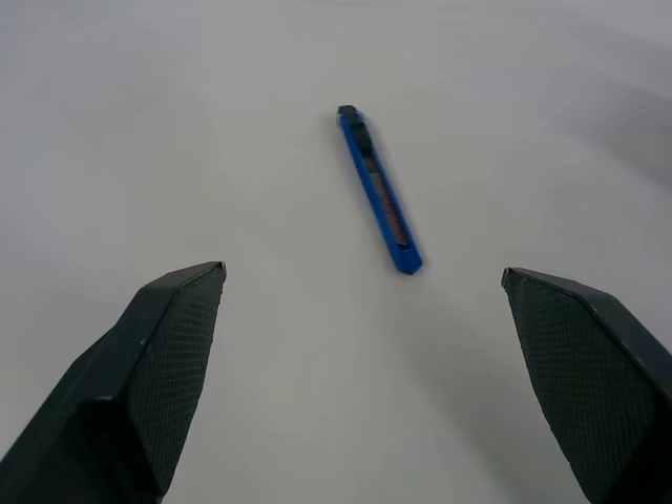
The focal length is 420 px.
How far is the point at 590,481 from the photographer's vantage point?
6.7 centimetres

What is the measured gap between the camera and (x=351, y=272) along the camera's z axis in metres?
0.174

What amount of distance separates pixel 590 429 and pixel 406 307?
3.76 inches

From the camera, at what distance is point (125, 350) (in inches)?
2.39

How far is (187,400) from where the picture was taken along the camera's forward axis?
3.06 inches

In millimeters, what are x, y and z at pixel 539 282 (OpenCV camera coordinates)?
(42, 6, 85)

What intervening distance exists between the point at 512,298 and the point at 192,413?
0.076 m

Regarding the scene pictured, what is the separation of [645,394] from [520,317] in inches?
1.50

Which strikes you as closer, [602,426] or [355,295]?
[602,426]

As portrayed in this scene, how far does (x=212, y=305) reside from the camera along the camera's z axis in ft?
0.313

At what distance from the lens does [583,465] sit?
0.070 m

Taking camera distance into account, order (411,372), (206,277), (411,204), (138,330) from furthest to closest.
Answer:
(411,204), (411,372), (206,277), (138,330)

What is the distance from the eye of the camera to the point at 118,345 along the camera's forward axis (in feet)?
0.202

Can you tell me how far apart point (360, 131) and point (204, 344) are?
161 millimetres

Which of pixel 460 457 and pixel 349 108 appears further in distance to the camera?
pixel 349 108

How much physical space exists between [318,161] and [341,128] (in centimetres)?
2.8

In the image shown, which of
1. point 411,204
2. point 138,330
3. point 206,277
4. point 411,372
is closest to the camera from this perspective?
point 138,330

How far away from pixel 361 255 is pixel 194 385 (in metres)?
0.108

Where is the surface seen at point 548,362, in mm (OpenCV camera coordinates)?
(43, 22, 83)

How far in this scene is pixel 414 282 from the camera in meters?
0.171

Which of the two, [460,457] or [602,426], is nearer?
[602,426]

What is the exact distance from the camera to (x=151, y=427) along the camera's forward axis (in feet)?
0.207

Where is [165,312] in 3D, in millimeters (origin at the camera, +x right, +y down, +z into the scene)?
(-28, 10, 68)
